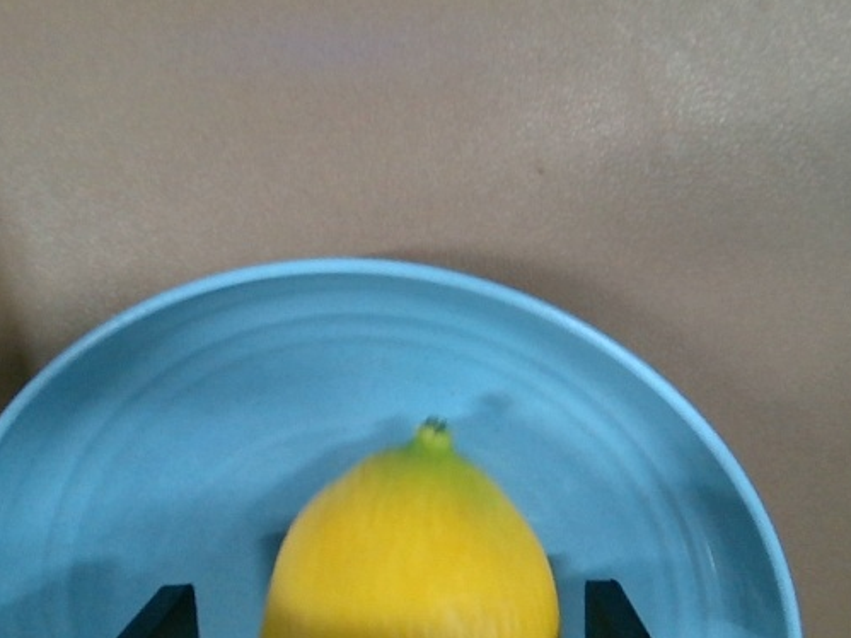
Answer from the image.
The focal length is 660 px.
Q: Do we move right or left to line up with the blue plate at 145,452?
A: left
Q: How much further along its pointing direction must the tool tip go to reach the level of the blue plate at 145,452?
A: 0.006 m
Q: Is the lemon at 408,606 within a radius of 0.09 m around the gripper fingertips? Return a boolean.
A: true
